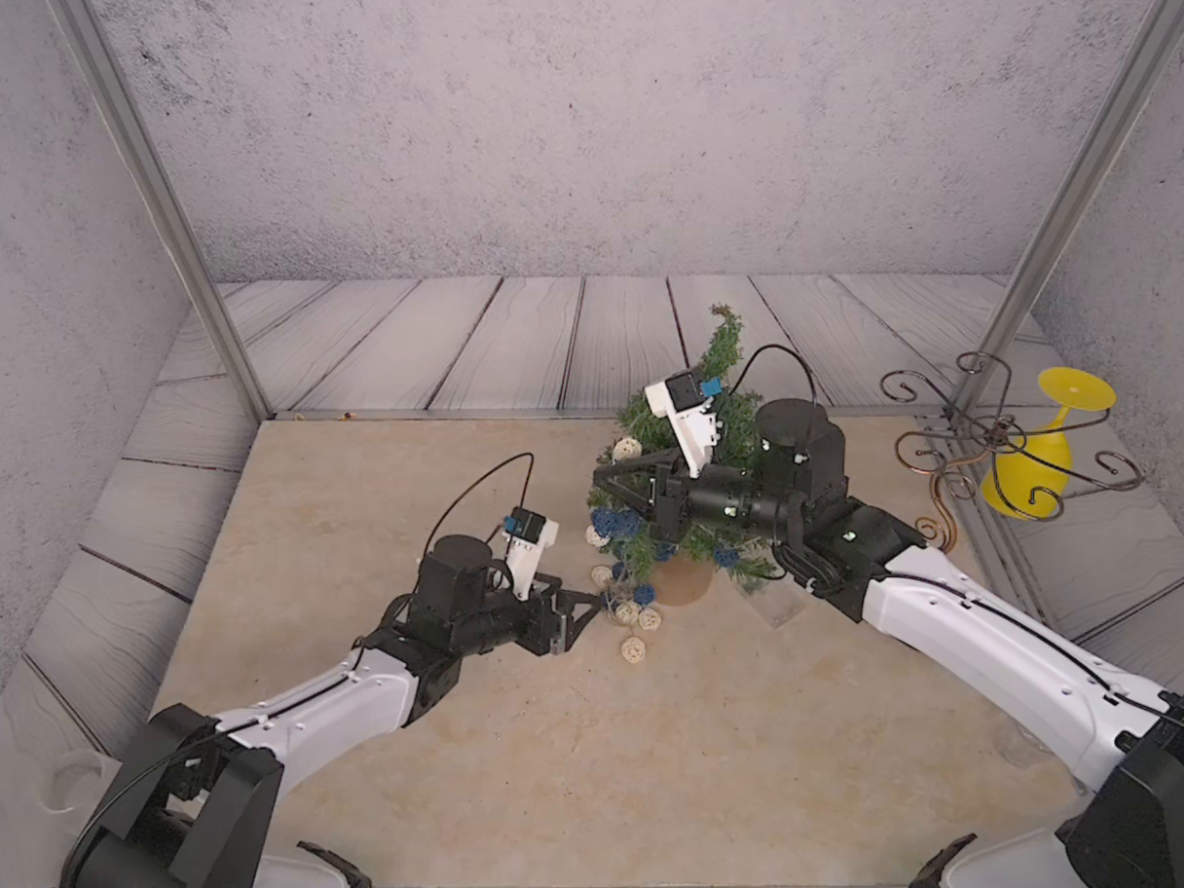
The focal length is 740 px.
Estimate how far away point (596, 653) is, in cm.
95.4
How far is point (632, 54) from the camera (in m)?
0.858
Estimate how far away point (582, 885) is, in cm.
78.1
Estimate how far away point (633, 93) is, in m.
0.892
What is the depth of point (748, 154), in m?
0.947
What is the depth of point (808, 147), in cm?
93.9
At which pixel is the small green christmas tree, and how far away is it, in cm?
(683, 572), 97.4 cm
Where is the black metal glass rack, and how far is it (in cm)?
(972, 411), 124.2 cm
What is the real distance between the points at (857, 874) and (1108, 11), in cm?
99.4
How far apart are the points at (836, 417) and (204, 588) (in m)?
1.022
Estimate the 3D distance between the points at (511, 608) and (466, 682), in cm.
23.0
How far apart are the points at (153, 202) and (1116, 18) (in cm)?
117.1
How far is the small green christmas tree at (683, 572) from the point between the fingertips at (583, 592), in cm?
18.1
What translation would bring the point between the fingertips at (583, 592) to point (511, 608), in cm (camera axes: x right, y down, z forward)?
-7.6, 0.0, -9.3
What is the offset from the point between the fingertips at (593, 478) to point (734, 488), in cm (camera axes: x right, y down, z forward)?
12.0, 0.7, -7.4
